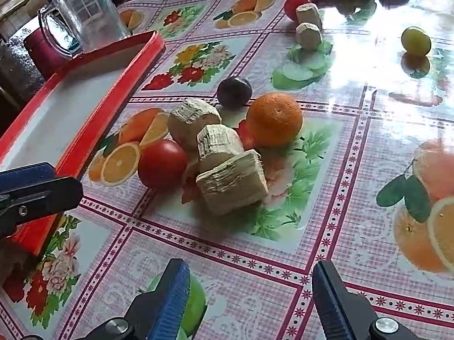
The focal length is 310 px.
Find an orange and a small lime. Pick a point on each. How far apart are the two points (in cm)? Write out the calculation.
Orange: at (275, 113), depth ≈ 18.2 cm
Small lime: at (415, 41), depth ≈ 21.0 cm
Offset across the image ≈ 14.5 cm
Depth offset = 21.0 − 18.2 = 2.8 cm
Total distance = √(offset across the image² + depth offset²) = √(14.5² + 2.8²) = 14.8 cm
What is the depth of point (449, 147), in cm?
16.2
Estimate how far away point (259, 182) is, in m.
0.16
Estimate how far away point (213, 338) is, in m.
0.14
